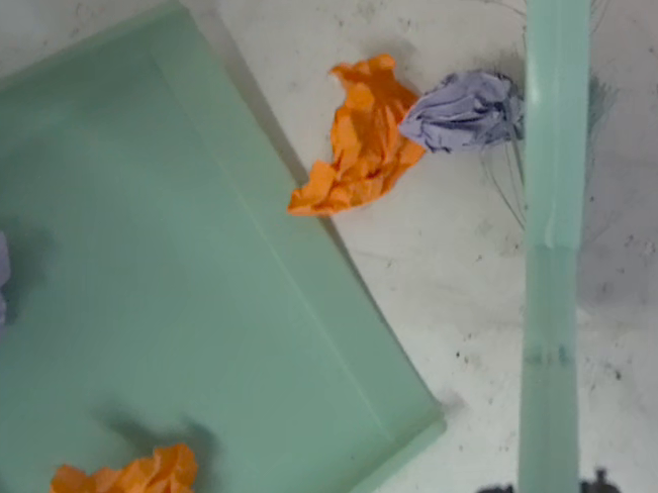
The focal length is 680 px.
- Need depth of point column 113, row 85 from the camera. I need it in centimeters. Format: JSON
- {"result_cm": 24.5}
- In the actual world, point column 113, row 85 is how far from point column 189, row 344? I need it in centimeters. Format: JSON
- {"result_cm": 8.3}
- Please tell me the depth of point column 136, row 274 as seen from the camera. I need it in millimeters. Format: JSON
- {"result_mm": 234}
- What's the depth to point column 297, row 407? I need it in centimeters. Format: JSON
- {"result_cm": 21.7}
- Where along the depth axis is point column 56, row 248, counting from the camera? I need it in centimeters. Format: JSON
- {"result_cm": 24.0}
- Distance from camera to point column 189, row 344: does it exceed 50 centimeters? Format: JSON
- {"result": false}
